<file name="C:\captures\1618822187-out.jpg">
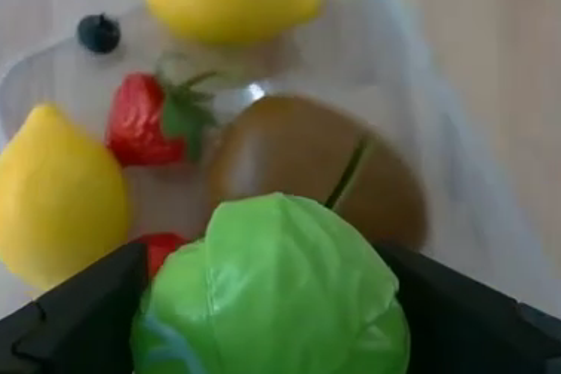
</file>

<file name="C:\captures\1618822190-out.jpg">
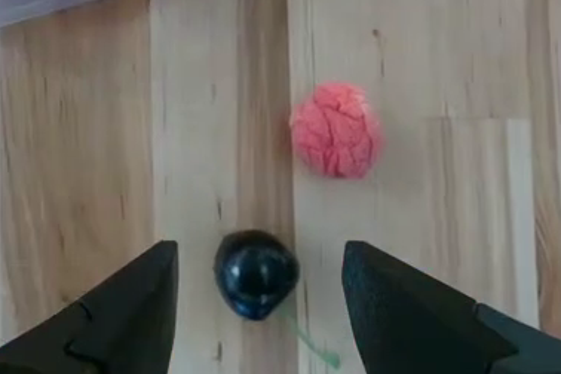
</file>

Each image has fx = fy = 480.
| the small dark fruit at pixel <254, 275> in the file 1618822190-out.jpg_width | 2.5cm |
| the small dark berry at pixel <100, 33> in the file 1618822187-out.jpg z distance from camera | 16.9cm |
